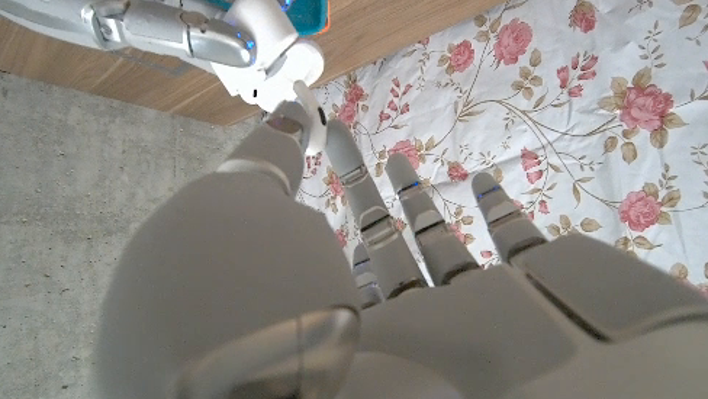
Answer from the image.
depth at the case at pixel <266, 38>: 7 inches.
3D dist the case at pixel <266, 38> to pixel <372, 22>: 18 inches.
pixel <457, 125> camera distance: 24 inches.
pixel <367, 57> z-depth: 27 inches.
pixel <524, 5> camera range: 21 inches.
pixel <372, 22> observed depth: 23 inches.
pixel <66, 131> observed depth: 29 inches.
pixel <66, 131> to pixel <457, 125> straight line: 33 inches.
